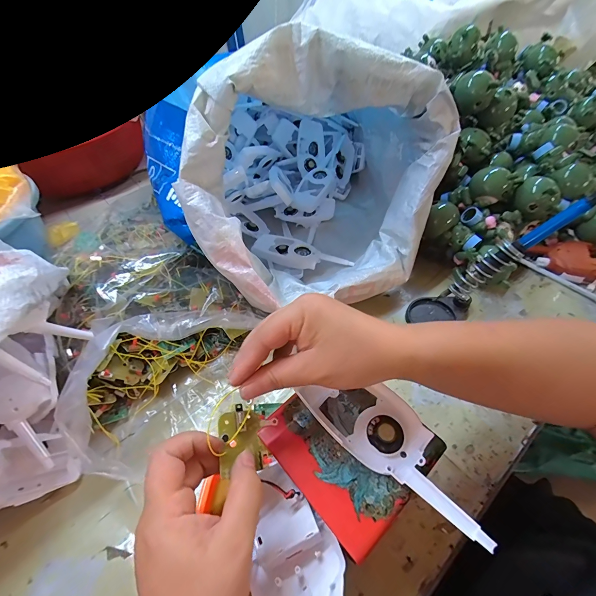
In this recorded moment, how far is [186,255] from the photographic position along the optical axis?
423mm

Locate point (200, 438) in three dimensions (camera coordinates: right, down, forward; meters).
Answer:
(-0.064, 0.093, 0.199)

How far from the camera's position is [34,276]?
29.3cm

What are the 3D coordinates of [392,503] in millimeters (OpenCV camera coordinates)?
(68, 148, 217)

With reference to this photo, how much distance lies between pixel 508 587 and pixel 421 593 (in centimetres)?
8.9

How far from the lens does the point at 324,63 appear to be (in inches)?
13.56

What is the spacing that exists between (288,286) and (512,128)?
1.756 ft

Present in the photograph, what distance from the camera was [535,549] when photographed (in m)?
0.309

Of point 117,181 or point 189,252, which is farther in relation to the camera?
point 117,181

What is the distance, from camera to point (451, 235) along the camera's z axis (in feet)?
1.449

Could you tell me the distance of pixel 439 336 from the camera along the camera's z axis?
220mm

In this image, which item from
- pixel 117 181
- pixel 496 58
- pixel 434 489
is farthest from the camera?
pixel 117 181

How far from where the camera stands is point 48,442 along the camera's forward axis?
31.8 cm

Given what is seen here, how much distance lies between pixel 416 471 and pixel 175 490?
0.530 ft

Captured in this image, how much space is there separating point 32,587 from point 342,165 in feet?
2.424

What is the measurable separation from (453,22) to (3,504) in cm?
113.8

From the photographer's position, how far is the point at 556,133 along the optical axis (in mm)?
502

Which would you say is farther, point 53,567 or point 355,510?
point 53,567

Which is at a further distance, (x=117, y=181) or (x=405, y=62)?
(x=117, y=181)

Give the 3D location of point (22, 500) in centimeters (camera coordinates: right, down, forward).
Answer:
(-27.1, 20.0, 29.6)

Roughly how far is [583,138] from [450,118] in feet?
0.956

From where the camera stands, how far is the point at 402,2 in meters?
0.758

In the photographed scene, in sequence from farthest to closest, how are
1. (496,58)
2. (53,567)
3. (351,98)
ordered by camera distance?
(496,58) > (351,98) > (53,567)
